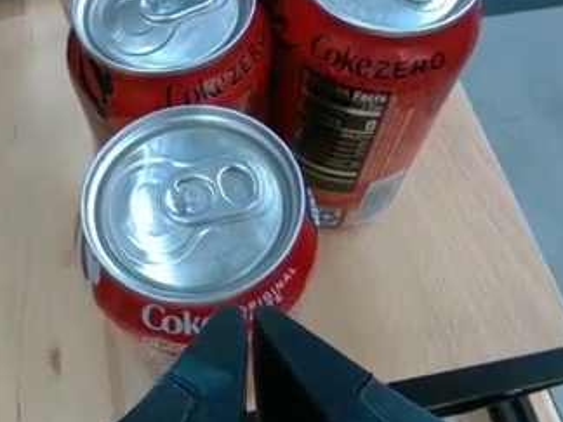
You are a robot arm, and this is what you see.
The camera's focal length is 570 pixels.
The segment joining the surface at (395, 327) and the Coke Zero can at (377, 59) has a length of 12 centimetres.
From the look of it, the surface at (322, 0) is 17 centimetres from the camera.
Straight-line distance, the surface at (325, 139) to the surface at (315, 318): 8 centimetres.
Comparing the Coke Zero can at (377, 59) and the surface at (315, 318), the more distant object is the surface at (315, 318).
